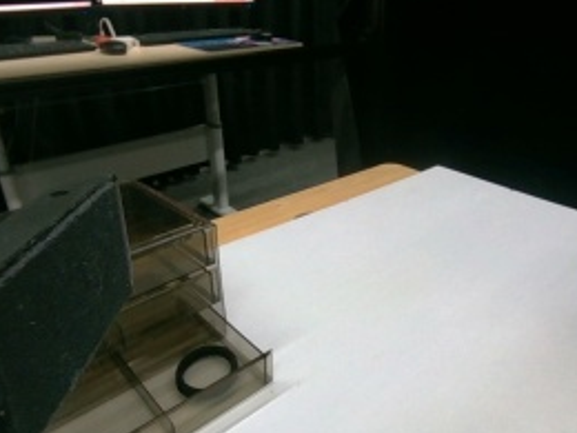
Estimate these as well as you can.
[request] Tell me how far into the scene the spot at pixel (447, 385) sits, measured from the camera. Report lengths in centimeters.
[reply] It's about 34 centimeters away.
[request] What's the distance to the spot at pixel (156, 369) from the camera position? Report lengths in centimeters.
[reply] It's 36 centimeters away.
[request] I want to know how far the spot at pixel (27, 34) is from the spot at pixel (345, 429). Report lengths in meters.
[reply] My estimate is 1.63 meters.
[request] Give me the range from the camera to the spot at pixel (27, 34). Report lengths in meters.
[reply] 1.52 meters, roughly.
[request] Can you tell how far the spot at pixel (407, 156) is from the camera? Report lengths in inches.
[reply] About 50 inches.
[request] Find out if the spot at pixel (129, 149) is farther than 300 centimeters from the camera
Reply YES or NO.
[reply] NO
